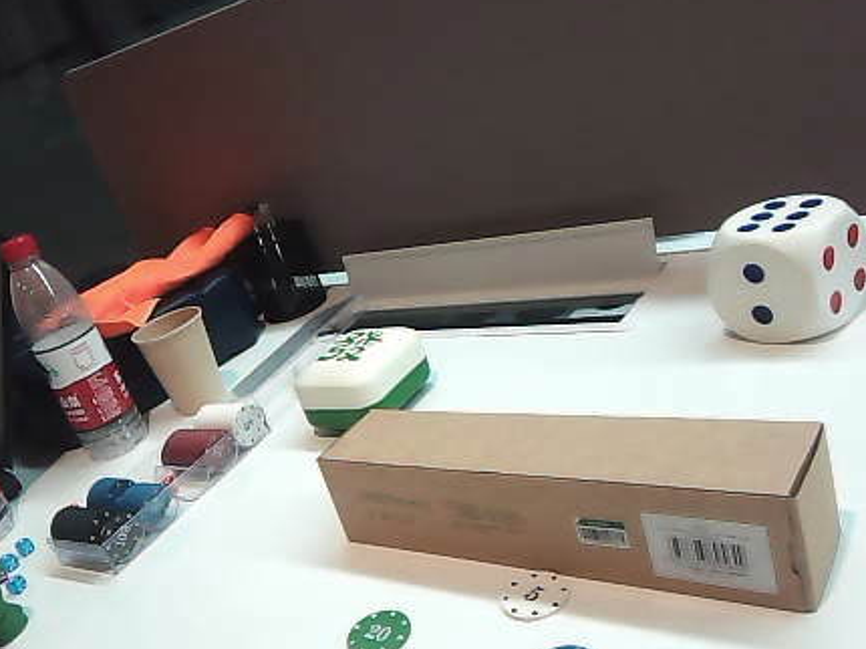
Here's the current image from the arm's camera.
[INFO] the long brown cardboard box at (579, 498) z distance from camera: 48 cm
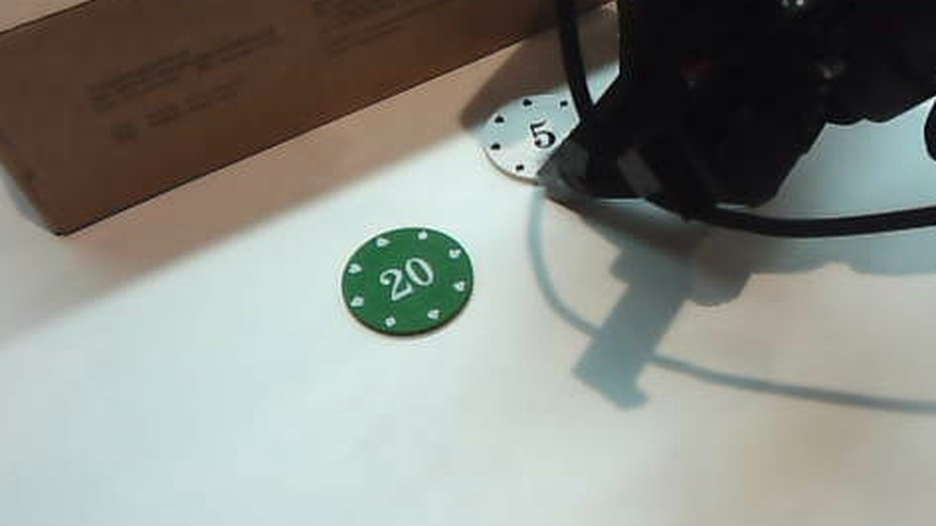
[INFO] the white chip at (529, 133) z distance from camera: 30 cm
